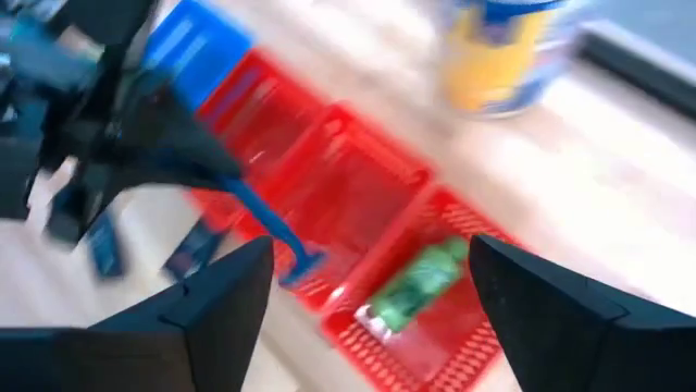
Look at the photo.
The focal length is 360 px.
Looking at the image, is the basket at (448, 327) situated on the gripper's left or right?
right

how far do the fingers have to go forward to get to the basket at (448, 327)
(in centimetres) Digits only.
15.6

